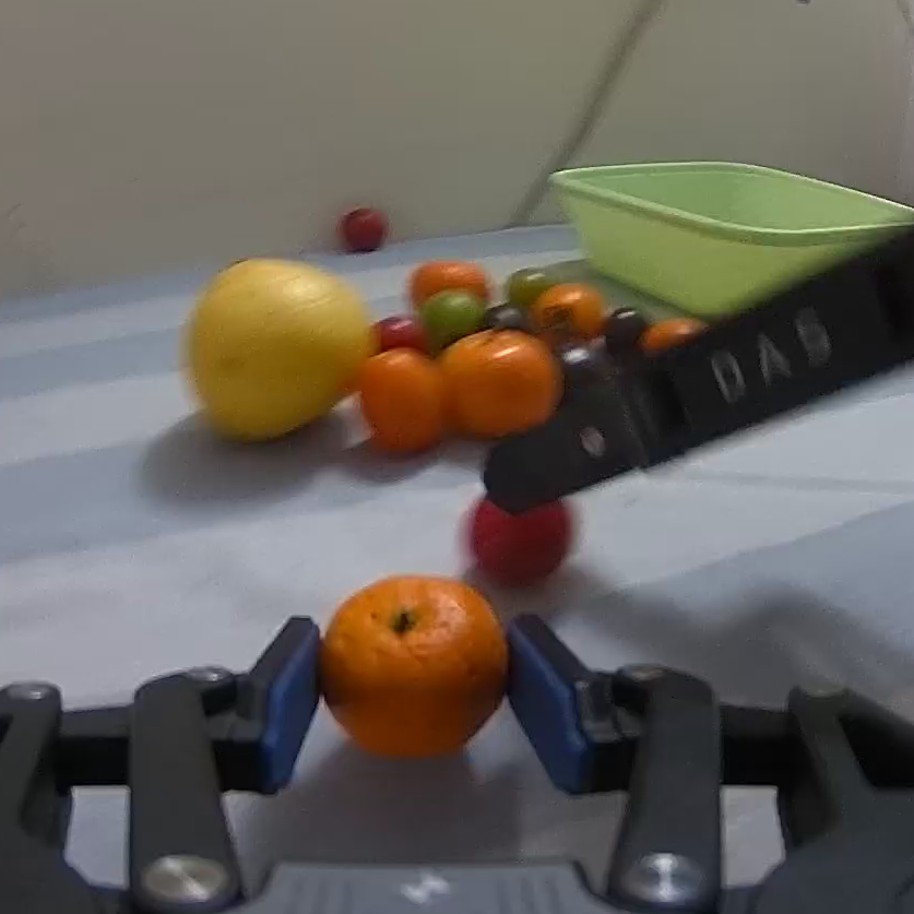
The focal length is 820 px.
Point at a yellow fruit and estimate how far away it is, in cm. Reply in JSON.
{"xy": [281, 340], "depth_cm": 25.3}
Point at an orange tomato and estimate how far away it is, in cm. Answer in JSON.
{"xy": [505, 379], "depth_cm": 26.6}
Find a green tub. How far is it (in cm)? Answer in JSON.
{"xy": [705, 240], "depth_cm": 34.0}
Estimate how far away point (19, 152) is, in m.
0.42
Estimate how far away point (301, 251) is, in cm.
52.2
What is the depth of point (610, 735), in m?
0.10
